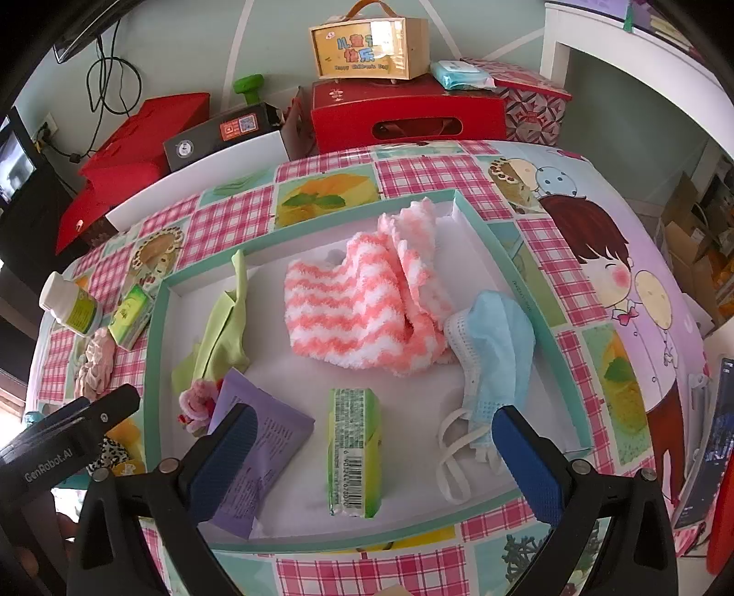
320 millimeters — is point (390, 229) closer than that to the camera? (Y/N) Y
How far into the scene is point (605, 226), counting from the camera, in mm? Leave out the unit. 219
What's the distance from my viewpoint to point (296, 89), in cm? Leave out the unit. 46.6
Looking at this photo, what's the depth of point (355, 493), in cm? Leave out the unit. 10.9
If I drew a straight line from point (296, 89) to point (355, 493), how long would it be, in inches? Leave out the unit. 28.8
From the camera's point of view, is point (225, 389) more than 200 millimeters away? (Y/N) N
